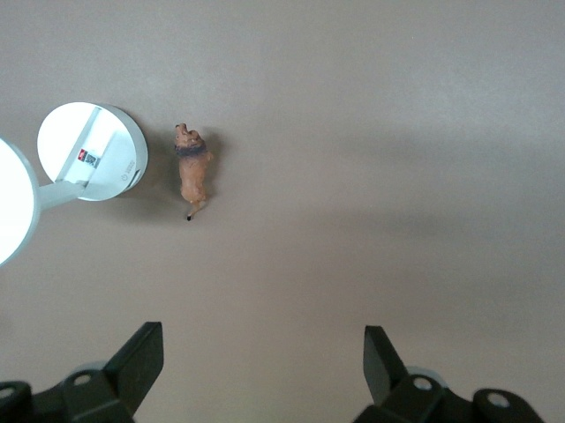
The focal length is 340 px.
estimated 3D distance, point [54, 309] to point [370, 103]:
54 cm
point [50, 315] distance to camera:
51 cm
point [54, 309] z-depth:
50 cm
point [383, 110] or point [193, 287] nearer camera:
Point [383, 110]
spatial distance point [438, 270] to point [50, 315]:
57 cm
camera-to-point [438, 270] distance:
49 cm
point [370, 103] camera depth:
42 cm
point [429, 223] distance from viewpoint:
47 cm
